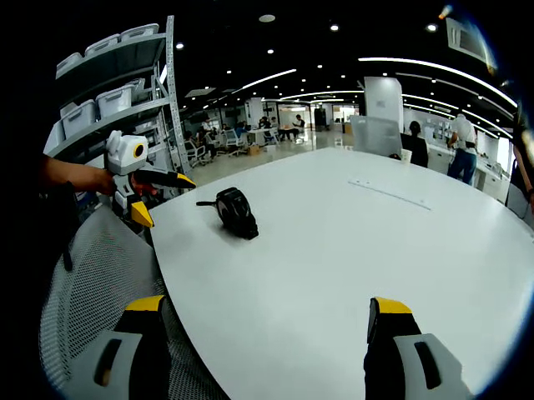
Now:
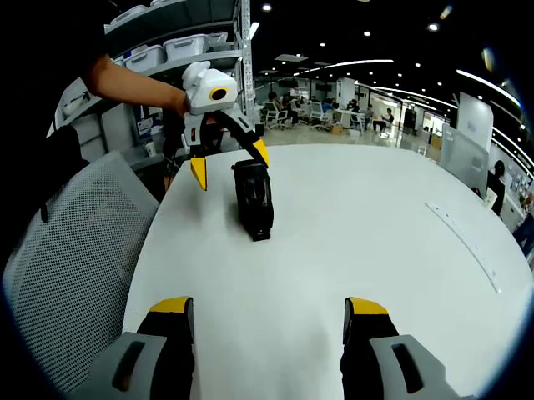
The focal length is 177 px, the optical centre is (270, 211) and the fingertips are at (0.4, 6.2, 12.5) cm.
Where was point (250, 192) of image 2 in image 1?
[238, 208]
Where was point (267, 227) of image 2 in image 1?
[254, 227]
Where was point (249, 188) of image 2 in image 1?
[237, 205]
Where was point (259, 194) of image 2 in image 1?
[245, 207]
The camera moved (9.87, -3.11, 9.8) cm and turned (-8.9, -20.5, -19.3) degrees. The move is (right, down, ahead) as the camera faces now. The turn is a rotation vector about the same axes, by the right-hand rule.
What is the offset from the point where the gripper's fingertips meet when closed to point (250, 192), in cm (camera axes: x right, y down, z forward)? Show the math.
Match in image 1: (238, 208)
Lens distortion: small
Corrected for the turn = (238, 208) rotated by (8.9, 20.5, 19.3) degrees = (309, 181)
Shift in x = 309 − 250 = 59 px
Pixels from centre = 309 − 270 = 39 px
Depth = (focal length × move right − pixels from centre × move ahead) ÷ shift = (177 × 9.87 − 39 × 9.8) ÷ 59 = (1746.99 − 382.2) ÷ 59 = 1364.79 ÷ 59 = 23.1 cm
Right of the camera = (x − centre x) × depth ÷ focal length = (250 − 270) × 23.1 ÷ 177 = -2.6 cm
Down from the camera = (y − centre y) × depth ÷ focal length = (192 − 211) × 23.1 ÷ 177 = -2.5 cm
Offset = (right, down, depth) − fingertips = (-2.6, -2.5, 23.1) − (0.4, 6.2, 12.5) = (-3.0, -8.7, 10.6) cm
If I closed now, would that point be between the fingertips? no
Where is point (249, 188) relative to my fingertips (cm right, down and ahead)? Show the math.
Match in image 1: (237, 205)
Lens distortion: small
Corrected for the turn = (237, 205) rotated by (8.9, 20.5, 19.3) degrees = (309, 177)
Shift in x = 309 − 249 = 60 px
Pixels from centre = 309 − 270 = 39 px
Depth = (focal length × move right − pixels from centre × move ahead) ÷ shift = (177 × 9.87 − 39 × 9.8) ÷ 60 = (1746.99 − 382.2) ÷ 60 = 1364.79 ÷ 60 = 22.7 cm
Right of the camera = (x − centre x) × depth ÷ focal length = (249 − 270) × 22.7 ÷ 177 = -2.7 cm
Down from the camera = (y − centre y) × depth ÷ focal length = (188 − 211) × 22.7 ÷ 177 = -2.9 cm
Offset = (right, down, depth) − fingertips = (-2.7, -2.9, 22.7) − (0.4, 6.2, 12.5) = (-3.1, -9.1, 10.2) cm
If I closed now, would that point be between the fingertips? no
